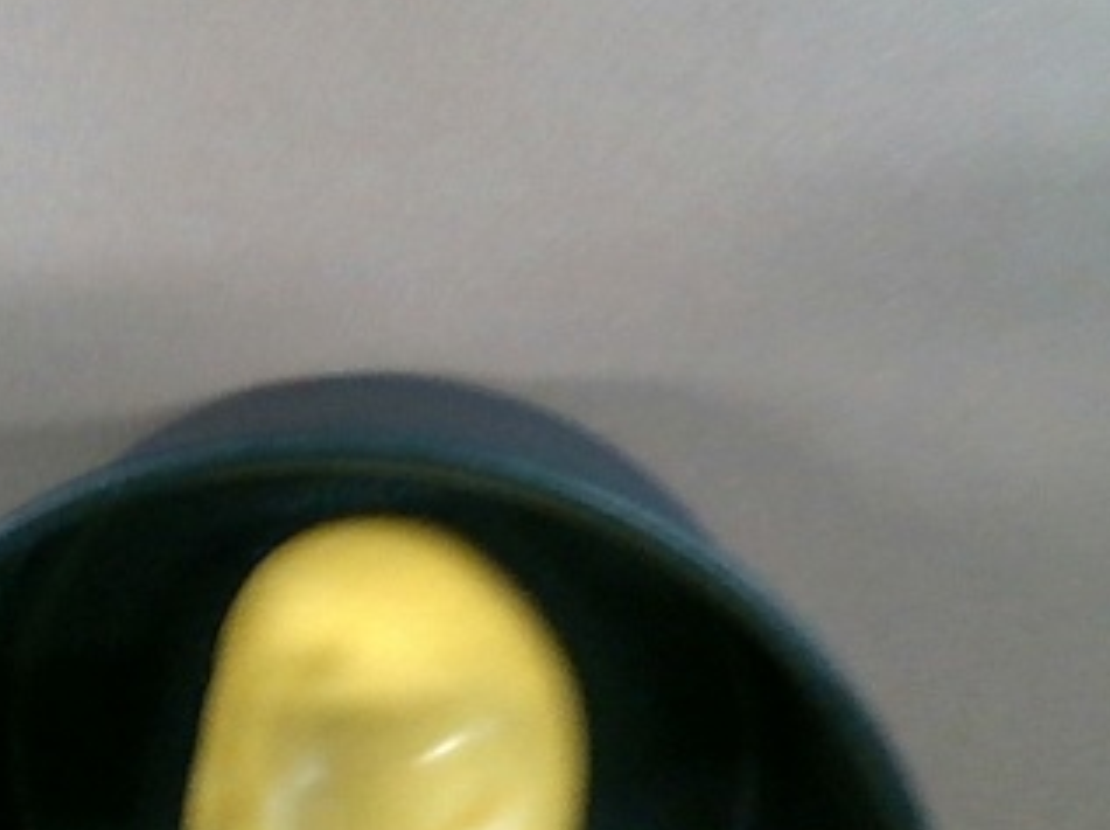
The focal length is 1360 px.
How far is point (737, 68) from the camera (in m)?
0.248
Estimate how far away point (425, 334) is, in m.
0.260
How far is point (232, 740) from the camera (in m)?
0.233
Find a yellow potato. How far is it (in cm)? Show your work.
Position in the image: (386, 789)
Edge pixels: (193, 755), (578, 829)
Apparent size = √((578 - 193)² + (829 - 755)²) = 392 px
Real size ≈ 6.8 cm
Depth = focal length · real size / apparent size = 1360 · 6.8 / 392 = 23.6 cm
